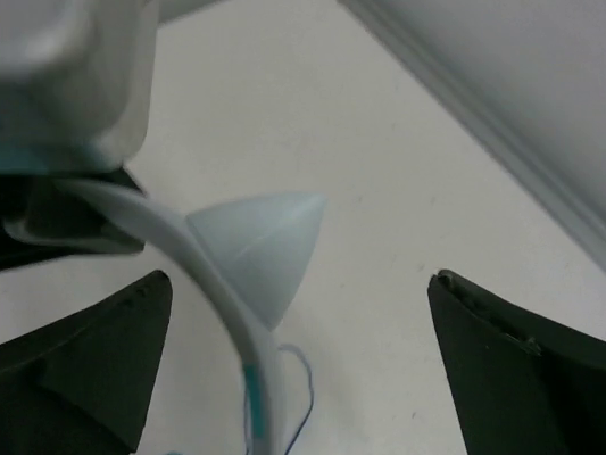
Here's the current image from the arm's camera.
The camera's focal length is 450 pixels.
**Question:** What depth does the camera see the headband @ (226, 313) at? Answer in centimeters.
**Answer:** 13.9 cm

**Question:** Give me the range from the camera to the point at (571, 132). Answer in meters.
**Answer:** 0.501 m

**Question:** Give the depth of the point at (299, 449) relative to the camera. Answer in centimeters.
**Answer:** 38.6 cm

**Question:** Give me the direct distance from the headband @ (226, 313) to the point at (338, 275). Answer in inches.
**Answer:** 12.6 in

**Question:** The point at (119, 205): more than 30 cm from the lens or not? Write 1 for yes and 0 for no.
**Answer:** 0

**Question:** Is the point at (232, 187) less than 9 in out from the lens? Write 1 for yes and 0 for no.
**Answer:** 0

